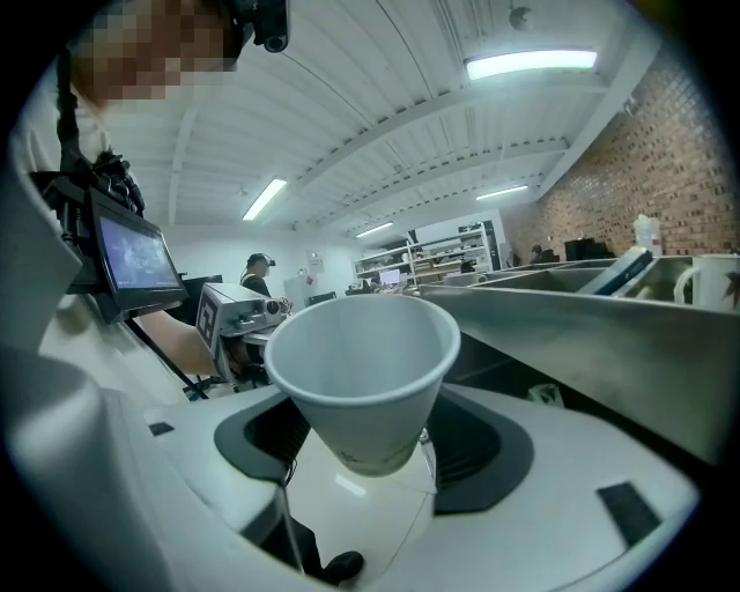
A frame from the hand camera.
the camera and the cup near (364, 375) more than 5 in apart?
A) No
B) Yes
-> A
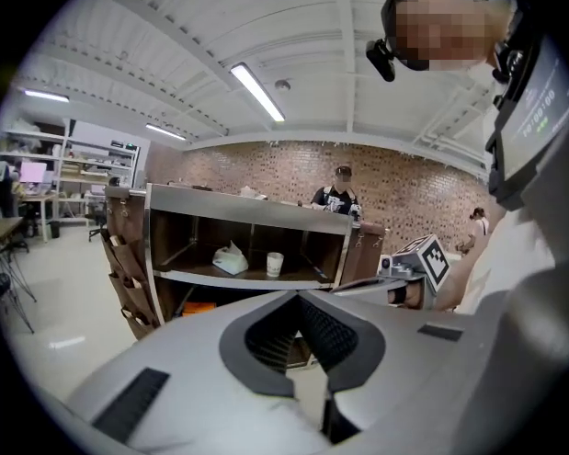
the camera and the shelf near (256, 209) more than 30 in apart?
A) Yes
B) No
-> B
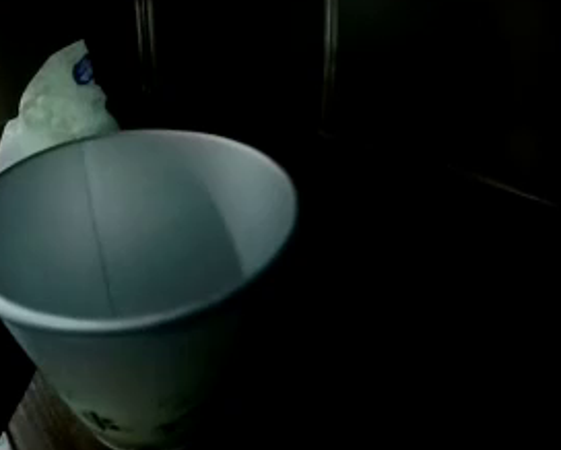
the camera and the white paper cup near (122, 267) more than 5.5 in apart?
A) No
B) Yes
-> A
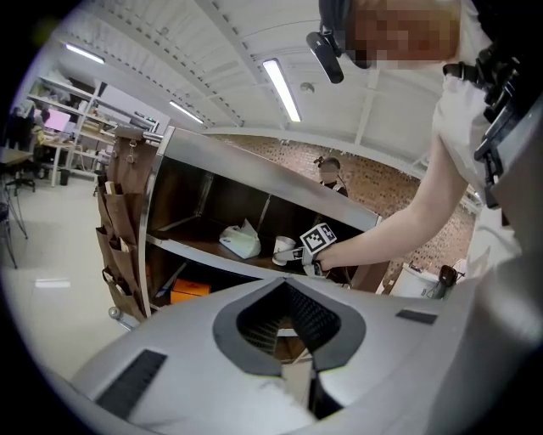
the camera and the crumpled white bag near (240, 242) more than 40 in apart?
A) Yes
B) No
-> B
